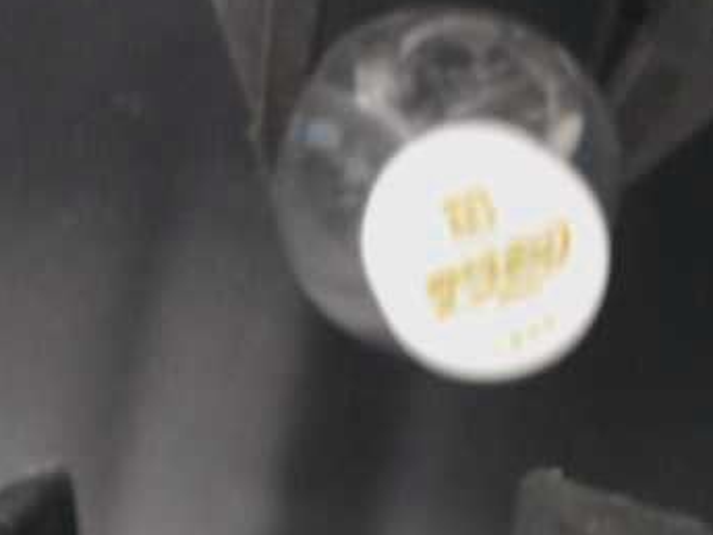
The physical width of the cap comes out to 0.032m.
The Euclidean distance from the bottle seen at (347, 129) to the cap seen at (483, 251) measures 0.071m.
